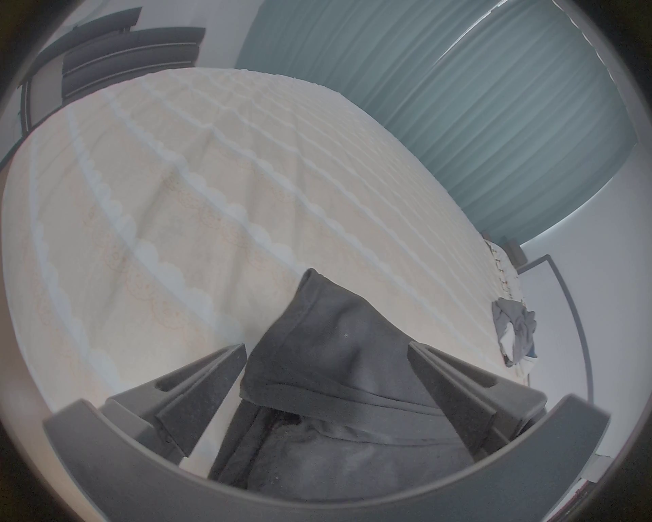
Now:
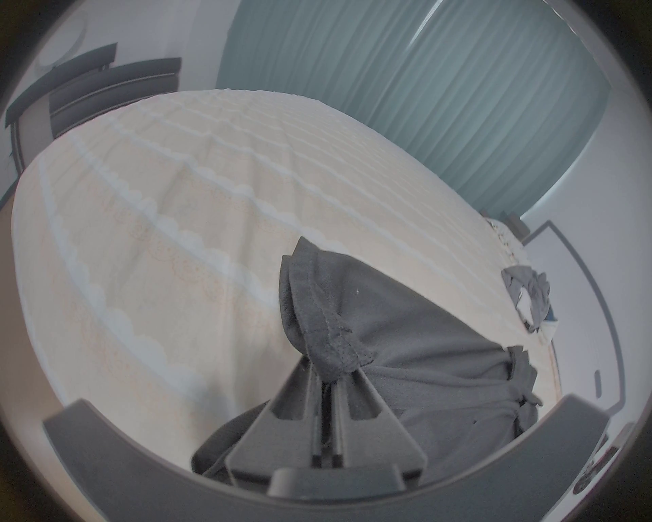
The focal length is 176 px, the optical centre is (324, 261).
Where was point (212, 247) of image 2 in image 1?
[194, 287]
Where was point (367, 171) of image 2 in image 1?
[378, 187]
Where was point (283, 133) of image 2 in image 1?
[294, 131]
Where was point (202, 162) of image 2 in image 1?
[195, 166]
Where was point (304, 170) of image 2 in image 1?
[310, 184]
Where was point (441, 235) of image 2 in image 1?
[441, 267]
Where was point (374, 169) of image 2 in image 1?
[385, 184]
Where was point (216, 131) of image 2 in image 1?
[218, 123]
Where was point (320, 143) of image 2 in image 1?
[333, 148]
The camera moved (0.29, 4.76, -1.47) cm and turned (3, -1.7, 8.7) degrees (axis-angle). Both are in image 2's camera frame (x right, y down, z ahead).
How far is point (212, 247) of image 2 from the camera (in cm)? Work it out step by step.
Match in image 1: (194, 287)
Lens distortion: too large to triangulate
Estimated depth ≈ 12.1 cm
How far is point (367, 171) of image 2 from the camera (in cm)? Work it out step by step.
Match in image 1: (378, 187)
Lens distortion: too large to triangulate
Estimated depth ≈ 35.0 cm
